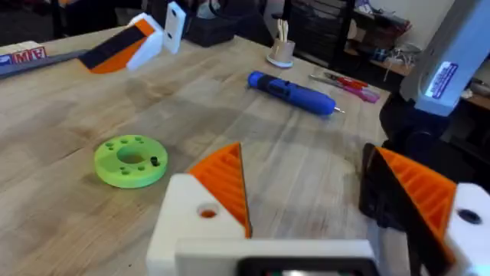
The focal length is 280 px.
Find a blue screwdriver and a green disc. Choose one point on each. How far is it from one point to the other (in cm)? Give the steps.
Blue screwdriver: at (303, 96), depth: about 60.5 cm
Green disc: at (132, 157), depth: about 37.7 cm
Offset across the image: about 30.5 cm
Depth offset = 60.5 - 37.7 = 22.8 cm
Straight-line distance = sqrt(offset across the image^2 + depth offset^2) = sqrt(30.5^2 + 22.8^2) = 38.1 cm
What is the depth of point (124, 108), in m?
0.47
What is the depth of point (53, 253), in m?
0.26
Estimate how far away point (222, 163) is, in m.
0.14
